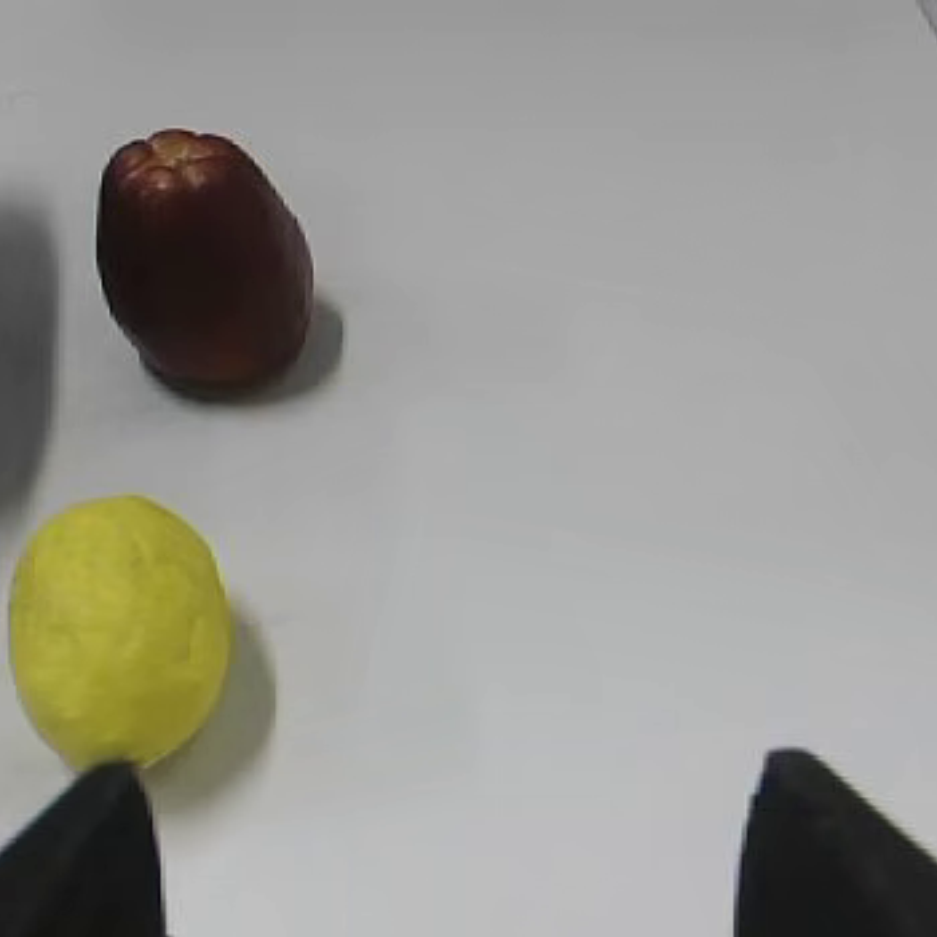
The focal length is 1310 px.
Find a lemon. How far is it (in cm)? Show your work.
Pixel: (119, 603)
Edge pixels: (12, 631), (231, 631)
Apparent size = 231 - 12 = 219 px
True size ≈ 4.9 cm
Depth = focal length · true size / apparent size = 1310 · 4.9 / 219 = 29.3 cm
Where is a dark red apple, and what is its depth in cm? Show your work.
Pixel: (202, 242)
Edge pixels: (204, 135), (204, 389)
Apparent size = 389 - 135 = 254 px
True size ≈ 7.3 cm
Depth = focal length · true size / apparent size = 1310 · 7.3 / 254 = 37.6 cm
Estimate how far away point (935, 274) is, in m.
0.428
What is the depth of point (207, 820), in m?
0.325
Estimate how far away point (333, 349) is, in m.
0.422
